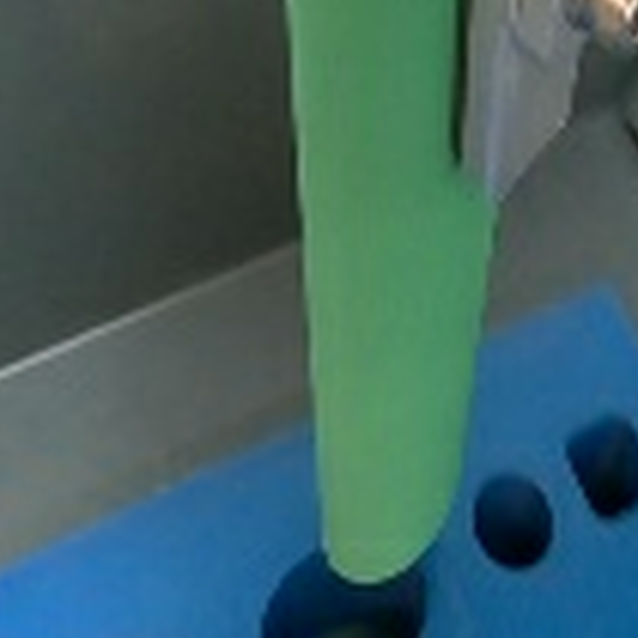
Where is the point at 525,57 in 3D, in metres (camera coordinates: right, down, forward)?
(0.025, -0.024, 0.114)

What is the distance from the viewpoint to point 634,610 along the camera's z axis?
0.822 ft

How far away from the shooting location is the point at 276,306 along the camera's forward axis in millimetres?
352

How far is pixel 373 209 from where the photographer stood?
0.133 meters

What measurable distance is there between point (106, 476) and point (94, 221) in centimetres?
6.5

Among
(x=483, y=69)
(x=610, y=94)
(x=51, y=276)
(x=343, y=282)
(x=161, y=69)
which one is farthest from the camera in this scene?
(x=610, y=94)

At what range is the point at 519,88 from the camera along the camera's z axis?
11.8cm

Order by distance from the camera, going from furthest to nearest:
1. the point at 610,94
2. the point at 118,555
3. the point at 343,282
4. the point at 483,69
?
the point at 610,94 > the point at 118,555 > the point at 343,282 > the point at 483,69

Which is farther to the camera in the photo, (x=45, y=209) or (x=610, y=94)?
(x=610, y=94)

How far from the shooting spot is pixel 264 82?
323 mm

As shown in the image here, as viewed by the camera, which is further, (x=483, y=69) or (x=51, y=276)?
(x=51, y=276)

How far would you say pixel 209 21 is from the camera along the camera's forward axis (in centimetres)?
30.4

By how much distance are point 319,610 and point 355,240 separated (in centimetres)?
15.9

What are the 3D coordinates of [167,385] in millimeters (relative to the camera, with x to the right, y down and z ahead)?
(-53, 17, 338)

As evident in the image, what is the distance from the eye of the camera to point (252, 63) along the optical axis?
1.043 feet

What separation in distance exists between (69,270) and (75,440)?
0.044 meters

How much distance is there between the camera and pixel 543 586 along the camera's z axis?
25.4cm

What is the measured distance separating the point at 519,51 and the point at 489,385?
174mm

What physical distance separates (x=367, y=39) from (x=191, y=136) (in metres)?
0.218

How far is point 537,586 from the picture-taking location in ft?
0.833

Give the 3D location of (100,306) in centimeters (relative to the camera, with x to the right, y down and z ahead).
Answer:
(-7.8, -0.4, 34.5)

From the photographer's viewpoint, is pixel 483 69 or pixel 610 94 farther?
pixel 610 94

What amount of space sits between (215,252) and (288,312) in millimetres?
32
